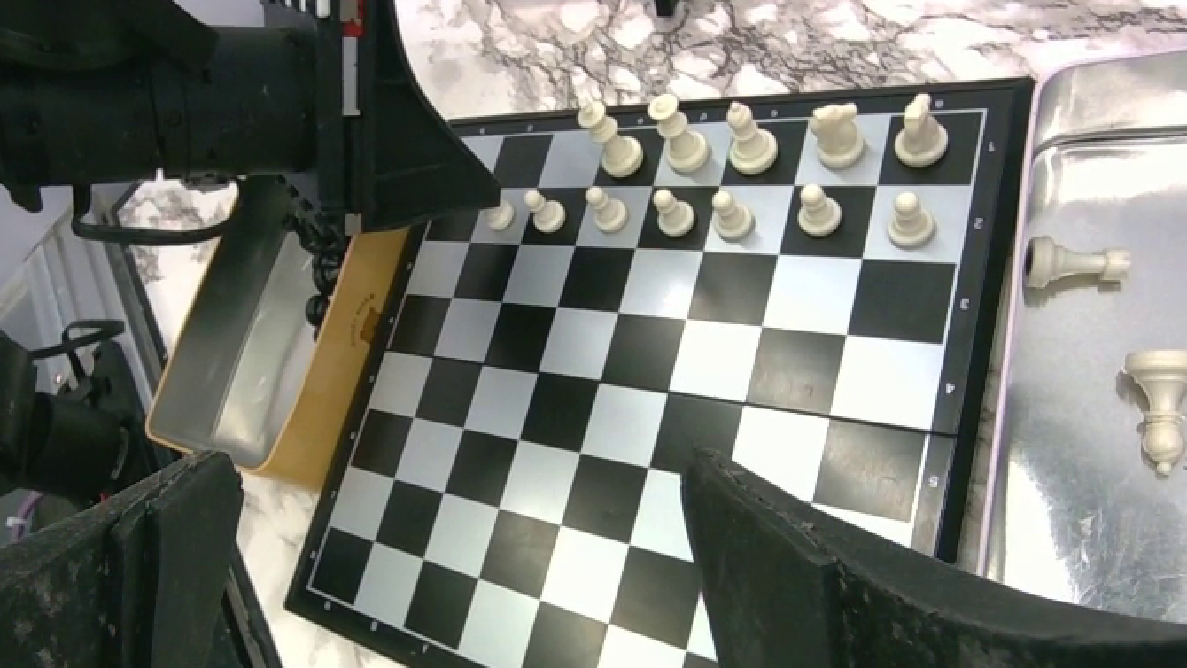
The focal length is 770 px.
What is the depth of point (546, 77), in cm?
43.9
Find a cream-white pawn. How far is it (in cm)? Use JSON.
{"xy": [675, 213], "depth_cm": 33.3}
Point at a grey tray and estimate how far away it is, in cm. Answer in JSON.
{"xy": [1102, 535], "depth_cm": 24.0}
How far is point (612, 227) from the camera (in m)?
0.35
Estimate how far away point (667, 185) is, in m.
0.35
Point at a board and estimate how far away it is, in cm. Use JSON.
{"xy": [592, 353], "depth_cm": 34.3}
